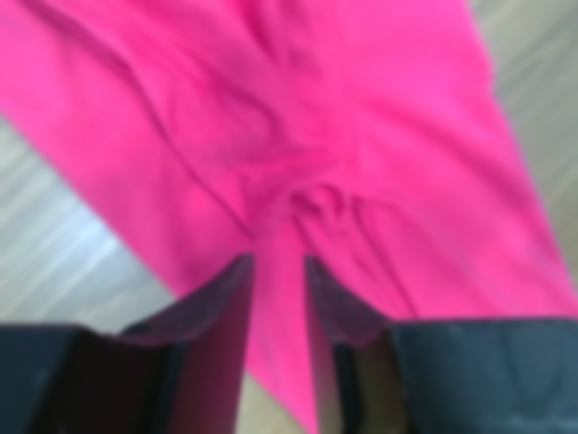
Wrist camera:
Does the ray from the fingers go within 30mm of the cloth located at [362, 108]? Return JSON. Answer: {"value": false}
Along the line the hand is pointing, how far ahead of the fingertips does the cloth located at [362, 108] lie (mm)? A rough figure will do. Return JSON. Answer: {"value_mm": 84}
